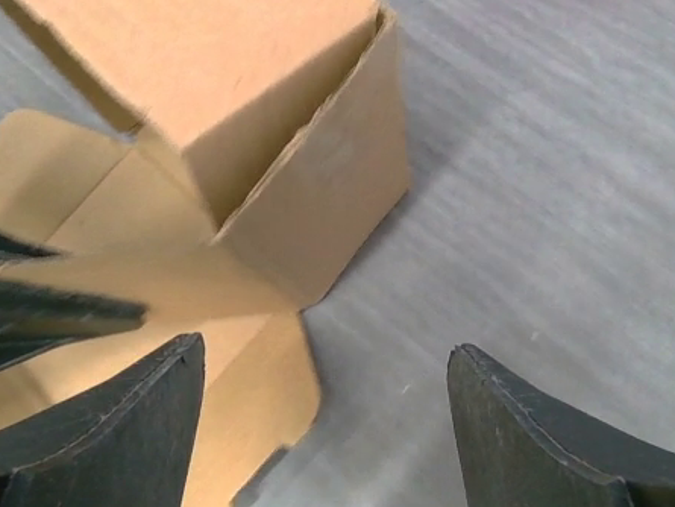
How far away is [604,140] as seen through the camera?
220mm

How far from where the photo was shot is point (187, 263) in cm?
15.5

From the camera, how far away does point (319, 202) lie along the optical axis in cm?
17.0

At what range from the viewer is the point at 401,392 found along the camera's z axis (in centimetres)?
21.1

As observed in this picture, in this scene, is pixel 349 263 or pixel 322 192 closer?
pixel 322 192

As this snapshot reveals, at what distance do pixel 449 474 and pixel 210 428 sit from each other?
3.42 inches

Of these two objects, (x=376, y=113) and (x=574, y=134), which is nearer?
(x=376, y=113)

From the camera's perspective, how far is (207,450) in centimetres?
21.0

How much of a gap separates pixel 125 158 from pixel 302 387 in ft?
0.417

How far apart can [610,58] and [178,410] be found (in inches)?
7.94

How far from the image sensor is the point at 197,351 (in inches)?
5.85

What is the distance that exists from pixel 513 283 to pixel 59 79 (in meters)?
0.221

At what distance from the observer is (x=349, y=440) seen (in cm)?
21.0

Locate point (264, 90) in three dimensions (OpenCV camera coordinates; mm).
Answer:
(-16, -35, 128)

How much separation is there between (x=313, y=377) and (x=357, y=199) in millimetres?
69

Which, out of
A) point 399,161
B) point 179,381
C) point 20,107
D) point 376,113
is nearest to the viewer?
point 179,381

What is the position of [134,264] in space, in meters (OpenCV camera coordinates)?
(-0.055, 0.003, 0.160)

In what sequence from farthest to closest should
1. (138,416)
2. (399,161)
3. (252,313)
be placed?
(252,313), (399,161), (138,416)

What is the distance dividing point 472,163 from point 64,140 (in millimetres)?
178

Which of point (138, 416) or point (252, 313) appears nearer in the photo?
point (138, 416)

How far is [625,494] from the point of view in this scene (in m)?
0.060

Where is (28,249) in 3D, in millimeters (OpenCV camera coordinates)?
(-91, -1, 173)

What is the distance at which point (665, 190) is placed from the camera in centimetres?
21.1
